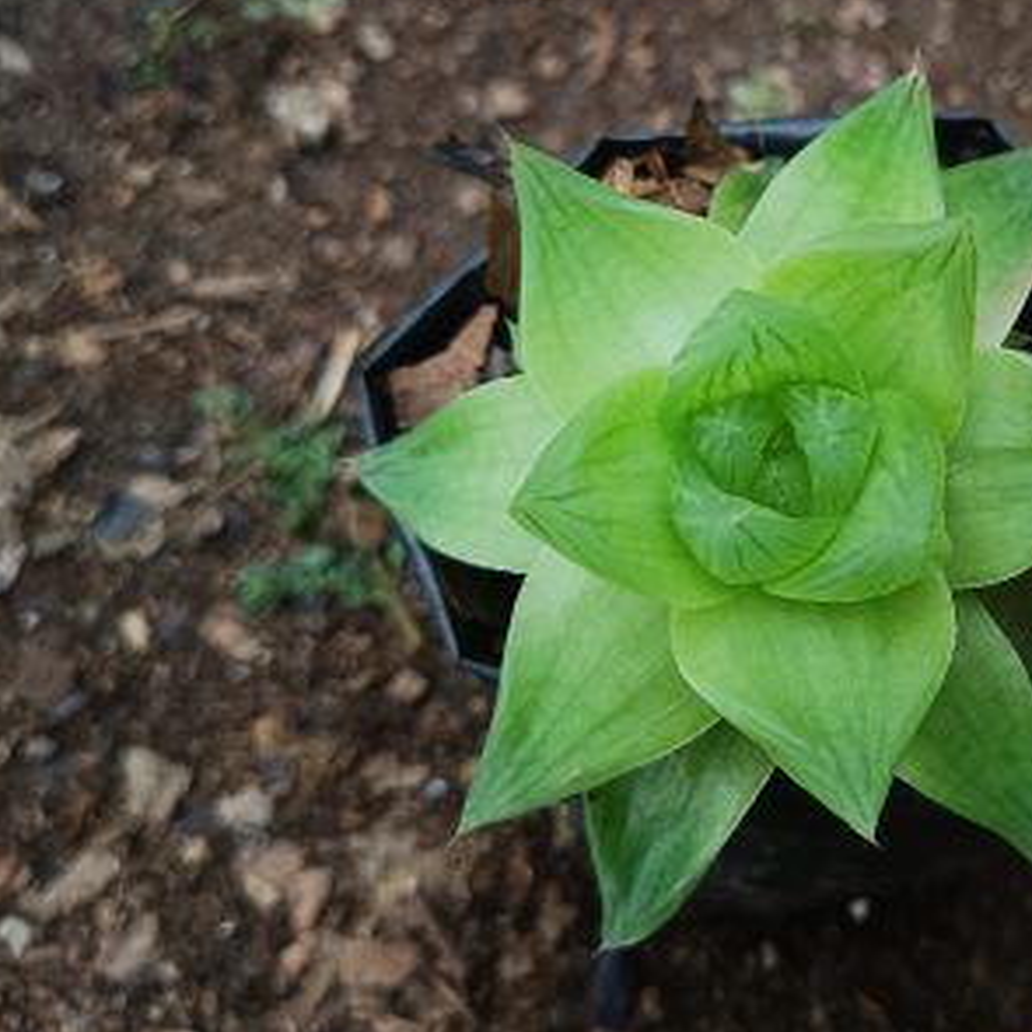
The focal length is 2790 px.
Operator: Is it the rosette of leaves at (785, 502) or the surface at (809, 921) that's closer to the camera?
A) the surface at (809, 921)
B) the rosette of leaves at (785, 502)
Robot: B) the rosette of leaves at (785, 502)
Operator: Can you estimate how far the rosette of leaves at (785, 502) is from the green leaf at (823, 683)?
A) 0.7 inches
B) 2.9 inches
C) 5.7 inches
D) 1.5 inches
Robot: A) 0.7 inches
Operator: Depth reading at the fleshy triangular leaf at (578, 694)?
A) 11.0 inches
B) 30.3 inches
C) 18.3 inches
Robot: A) 11.0 inches
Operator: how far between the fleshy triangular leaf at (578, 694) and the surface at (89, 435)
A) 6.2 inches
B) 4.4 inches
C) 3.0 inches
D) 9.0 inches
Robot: A) 6.2 inches
